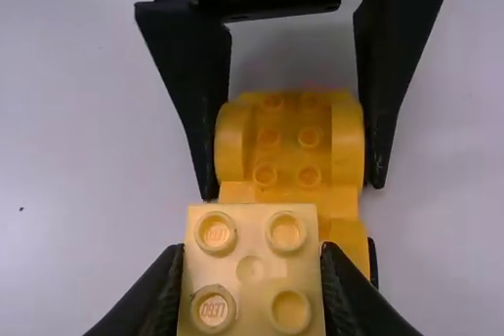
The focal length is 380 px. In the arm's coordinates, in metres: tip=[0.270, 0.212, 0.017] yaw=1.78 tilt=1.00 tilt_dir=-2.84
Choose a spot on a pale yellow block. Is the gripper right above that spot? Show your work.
Pale yellow block: at (252, 270)
Going straight down, the gripper lands at: (253, 265)
Gap right in the picture ≈ 0.001 m
Gap up in the picture ≈ -0.002 m
Picture right, in the arm's axes = (cos(yaw), sin(yaw)) = (cos(1.78), sin(1.78)) = (-0.208, 0.978)
Picture up, in the arm's axes = (-sin(yaw), cos(yaw)) = (-0.978, -0.208)
Move = gap right × picture right + gap up × picture up = 0.001 × (-0.208, 0.978) + (-0.002) × (-0.978, -0.208) = (0.002, 0.001) m
Target = tip + move = (0.270, 0.212) + (0.002, 0.001) = (0.272, 0.213) m
Distance to move = √(0.002² + 0.001²) = 0.002 m
Lined up (within 0.02 m)? 0.002 < 0.02, so yes
